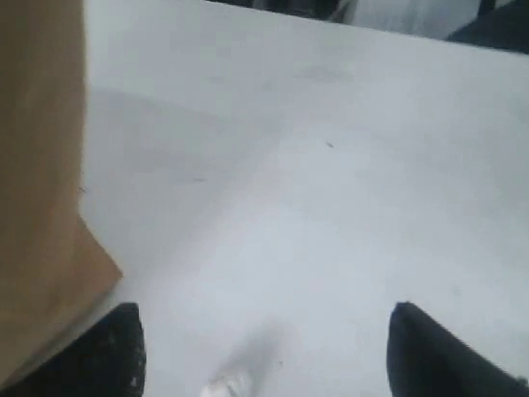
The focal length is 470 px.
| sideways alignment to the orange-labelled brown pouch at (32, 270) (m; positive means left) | 0.081 |
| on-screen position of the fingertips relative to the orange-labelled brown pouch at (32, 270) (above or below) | below |
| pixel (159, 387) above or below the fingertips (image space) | below |
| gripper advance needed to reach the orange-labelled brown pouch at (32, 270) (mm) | 49 |
